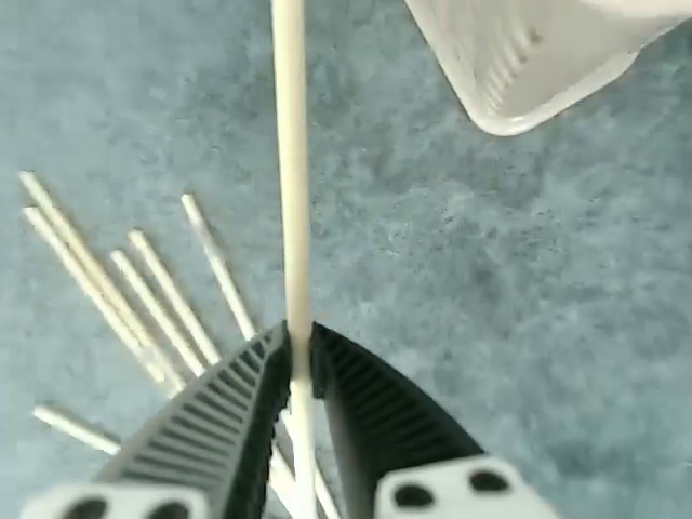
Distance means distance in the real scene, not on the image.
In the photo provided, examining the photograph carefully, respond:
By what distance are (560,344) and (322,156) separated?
0.415 feet

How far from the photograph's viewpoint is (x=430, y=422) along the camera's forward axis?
0.297 ft

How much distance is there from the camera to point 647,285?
0.20 m

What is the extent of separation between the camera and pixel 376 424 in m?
0.09

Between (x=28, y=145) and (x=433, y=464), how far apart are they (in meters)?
0.23

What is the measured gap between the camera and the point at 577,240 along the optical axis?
19.6 centimetres

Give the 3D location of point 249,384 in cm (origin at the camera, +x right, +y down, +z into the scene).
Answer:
(-1.8, 2.7, 10.2)

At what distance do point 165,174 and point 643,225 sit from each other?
0.20 m

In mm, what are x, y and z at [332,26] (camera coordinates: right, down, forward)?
(-1, -87, 189)

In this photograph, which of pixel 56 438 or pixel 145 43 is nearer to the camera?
pixel 145 43

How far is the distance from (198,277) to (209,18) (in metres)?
0.11

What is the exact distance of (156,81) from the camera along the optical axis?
0.21 meters

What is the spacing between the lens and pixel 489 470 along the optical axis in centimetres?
7.6

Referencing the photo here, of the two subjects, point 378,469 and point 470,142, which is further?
point 470,142

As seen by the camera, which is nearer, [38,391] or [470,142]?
[470,142]

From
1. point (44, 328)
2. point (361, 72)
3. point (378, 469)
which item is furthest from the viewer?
point (44, 328)

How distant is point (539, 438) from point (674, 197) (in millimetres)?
113

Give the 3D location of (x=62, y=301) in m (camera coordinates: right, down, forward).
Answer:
(-0.141, 0.025, 0.254)

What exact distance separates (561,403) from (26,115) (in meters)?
0.27

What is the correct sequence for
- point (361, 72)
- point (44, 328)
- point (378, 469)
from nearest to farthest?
point (378, 469)
point (361, 72)
point (44, 328)

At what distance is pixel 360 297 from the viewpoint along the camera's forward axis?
21.6 cm

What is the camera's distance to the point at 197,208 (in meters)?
0.22

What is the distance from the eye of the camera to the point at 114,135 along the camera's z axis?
0.713 feet
